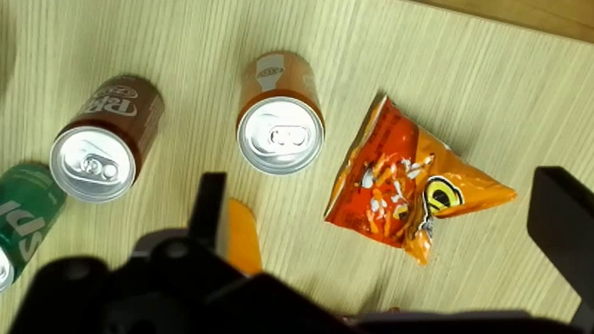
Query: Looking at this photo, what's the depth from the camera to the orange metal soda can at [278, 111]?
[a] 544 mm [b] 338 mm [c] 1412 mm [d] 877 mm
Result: [b]
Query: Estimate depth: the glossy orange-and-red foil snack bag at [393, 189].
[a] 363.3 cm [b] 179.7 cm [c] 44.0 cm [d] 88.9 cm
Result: [c]
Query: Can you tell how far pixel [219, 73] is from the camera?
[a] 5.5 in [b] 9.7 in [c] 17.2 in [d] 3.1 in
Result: [c]
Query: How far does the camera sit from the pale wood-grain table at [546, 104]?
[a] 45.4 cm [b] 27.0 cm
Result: [a]
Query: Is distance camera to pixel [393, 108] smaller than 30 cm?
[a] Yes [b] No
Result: [b]
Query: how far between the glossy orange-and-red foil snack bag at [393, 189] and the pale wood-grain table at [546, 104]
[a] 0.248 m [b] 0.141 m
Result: [b]
